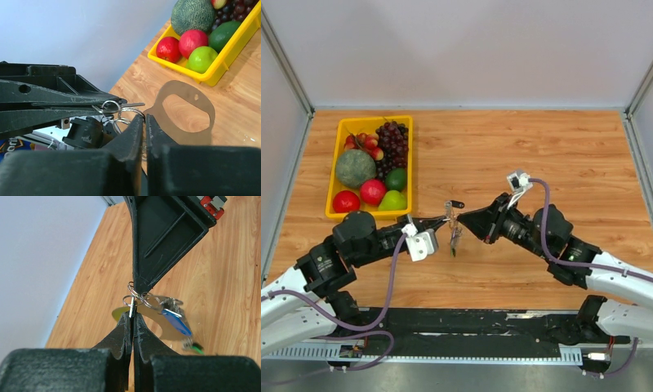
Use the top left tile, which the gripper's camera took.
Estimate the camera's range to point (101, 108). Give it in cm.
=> 16.3 cm
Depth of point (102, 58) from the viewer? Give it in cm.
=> 71.1 cm
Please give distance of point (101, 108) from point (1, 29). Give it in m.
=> 0.584 m
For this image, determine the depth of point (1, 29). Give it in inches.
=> 22.2 in
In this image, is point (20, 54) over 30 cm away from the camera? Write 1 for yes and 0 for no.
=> 1
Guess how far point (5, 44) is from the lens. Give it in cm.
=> 58.3 cm
